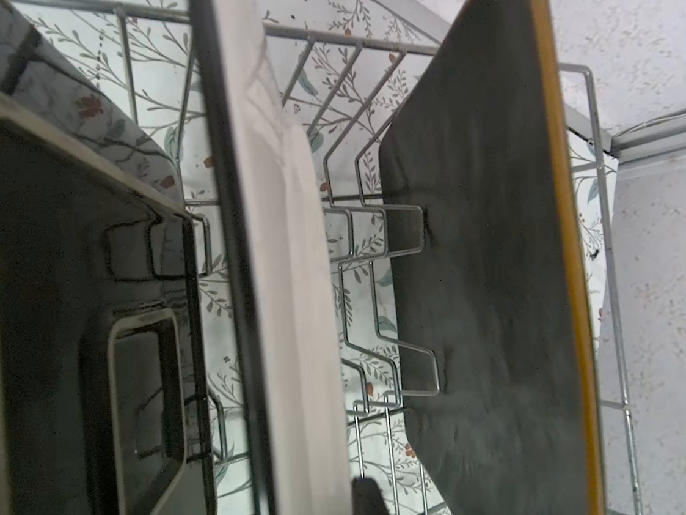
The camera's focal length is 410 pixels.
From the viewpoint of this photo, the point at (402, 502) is 33.0 cm away.
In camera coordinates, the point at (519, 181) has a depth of 12.2 cm.
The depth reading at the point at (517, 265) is 12.9 cm.
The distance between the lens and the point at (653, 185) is 51.3 cm.
